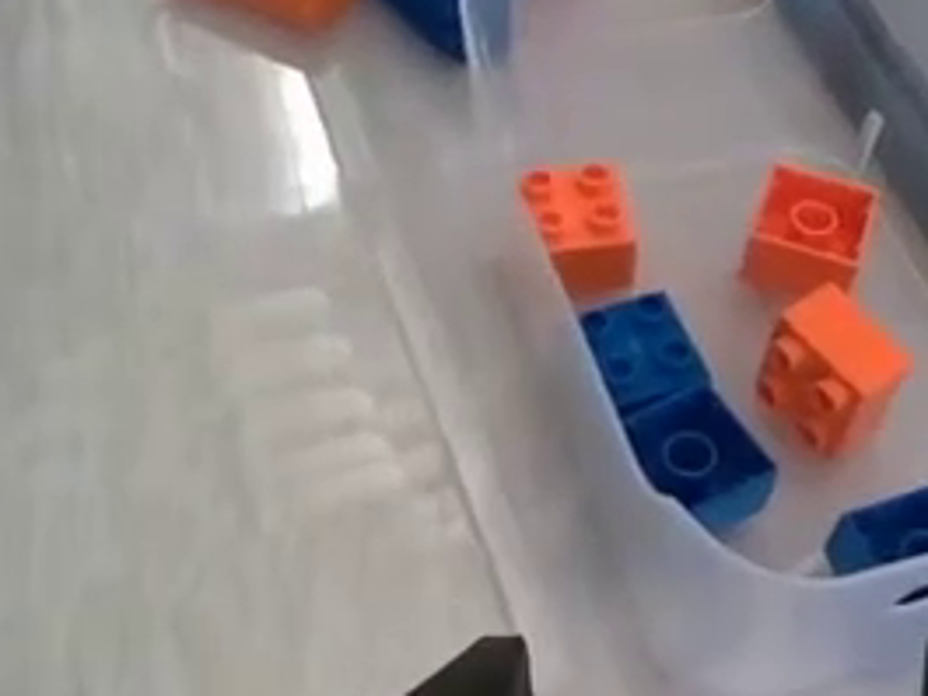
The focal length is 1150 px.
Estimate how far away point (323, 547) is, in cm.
28.9
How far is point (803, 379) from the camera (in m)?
0.297
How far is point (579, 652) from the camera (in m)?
0.279
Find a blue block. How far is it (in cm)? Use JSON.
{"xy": [702, 459], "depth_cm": 28.3}
